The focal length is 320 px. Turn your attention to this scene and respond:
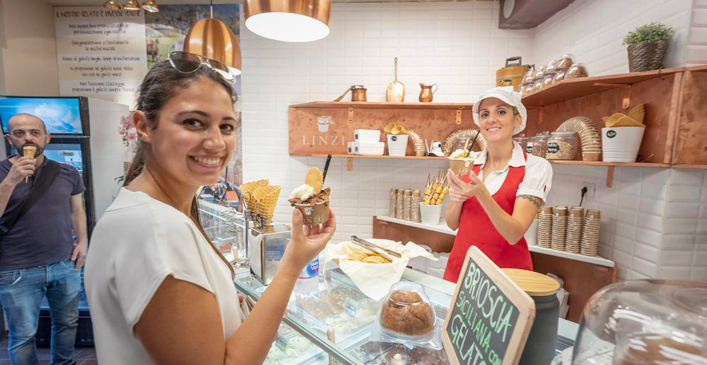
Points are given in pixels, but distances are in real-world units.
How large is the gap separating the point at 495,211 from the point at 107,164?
401cm

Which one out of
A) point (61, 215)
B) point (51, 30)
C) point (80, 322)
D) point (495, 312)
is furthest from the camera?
point (51, 30)

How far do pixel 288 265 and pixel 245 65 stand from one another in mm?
4125

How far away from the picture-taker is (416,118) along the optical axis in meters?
4.21

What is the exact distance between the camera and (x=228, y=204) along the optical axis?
2.79 meters

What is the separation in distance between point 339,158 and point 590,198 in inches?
112

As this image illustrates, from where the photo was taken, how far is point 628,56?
7.77 ft

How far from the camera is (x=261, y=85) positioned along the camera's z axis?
4.48 m

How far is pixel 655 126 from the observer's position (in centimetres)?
226

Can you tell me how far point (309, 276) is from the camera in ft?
5.40

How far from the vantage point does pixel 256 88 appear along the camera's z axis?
4.48m

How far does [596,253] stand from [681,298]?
2743 mm

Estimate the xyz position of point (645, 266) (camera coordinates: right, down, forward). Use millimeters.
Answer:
(2181, 628, 2424)

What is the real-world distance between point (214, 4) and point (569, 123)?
14.6 ft

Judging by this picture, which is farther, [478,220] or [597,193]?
[597,193]

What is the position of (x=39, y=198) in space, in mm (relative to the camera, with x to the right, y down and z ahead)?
(-2831, 147, 2934)

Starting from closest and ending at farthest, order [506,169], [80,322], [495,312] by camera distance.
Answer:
[495,312], [506,169], [80,322]

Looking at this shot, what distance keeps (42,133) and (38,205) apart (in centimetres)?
68

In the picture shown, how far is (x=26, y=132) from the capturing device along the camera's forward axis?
295 centimetres

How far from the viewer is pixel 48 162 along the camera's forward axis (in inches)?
120

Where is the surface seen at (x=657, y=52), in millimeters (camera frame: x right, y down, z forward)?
(2074, -887, 2215)

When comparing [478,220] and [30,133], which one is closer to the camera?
[478,220]

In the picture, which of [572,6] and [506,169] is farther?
[572,6]
